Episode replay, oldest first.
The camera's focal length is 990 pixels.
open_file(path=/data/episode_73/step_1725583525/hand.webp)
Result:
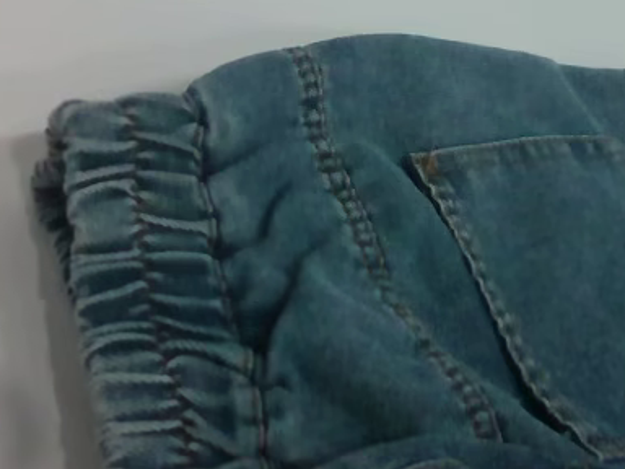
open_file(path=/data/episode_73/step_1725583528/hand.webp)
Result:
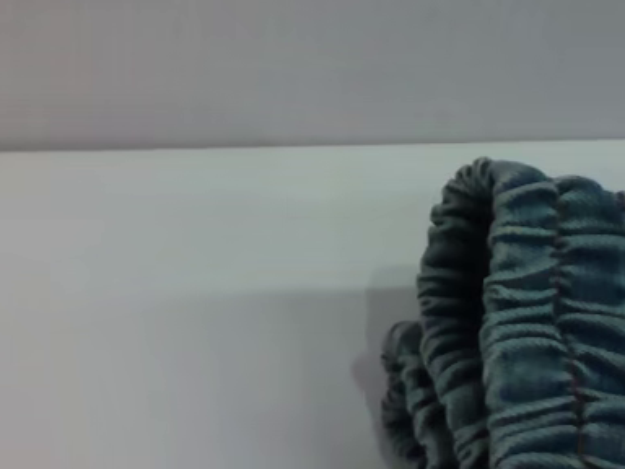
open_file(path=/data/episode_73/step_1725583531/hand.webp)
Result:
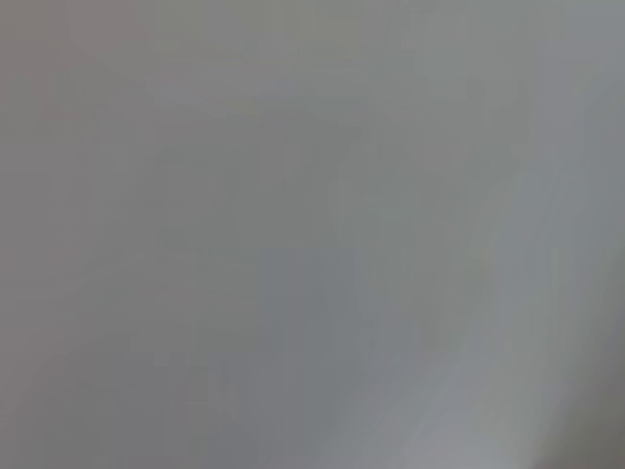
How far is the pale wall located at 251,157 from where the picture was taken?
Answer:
394 mm
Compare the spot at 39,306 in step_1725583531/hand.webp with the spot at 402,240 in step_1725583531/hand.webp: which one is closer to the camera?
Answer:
The spot at 39,306 in step_1725583531/hand.webp
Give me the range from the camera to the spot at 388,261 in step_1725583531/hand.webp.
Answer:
510 mm
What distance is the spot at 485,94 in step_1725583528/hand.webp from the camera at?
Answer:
338 mm
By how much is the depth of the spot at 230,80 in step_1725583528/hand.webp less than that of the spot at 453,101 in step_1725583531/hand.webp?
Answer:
184 mm
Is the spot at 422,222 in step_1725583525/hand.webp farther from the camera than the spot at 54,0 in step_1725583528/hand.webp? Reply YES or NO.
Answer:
YES
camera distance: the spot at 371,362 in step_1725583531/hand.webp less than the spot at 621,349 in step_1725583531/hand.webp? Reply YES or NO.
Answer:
YES
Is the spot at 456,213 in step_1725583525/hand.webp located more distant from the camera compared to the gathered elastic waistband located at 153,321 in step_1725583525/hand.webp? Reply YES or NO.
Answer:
YES
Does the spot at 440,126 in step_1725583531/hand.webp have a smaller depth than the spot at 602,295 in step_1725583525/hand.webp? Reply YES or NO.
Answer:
NO
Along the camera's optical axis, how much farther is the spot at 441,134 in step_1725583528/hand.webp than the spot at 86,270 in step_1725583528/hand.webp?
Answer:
62 mm
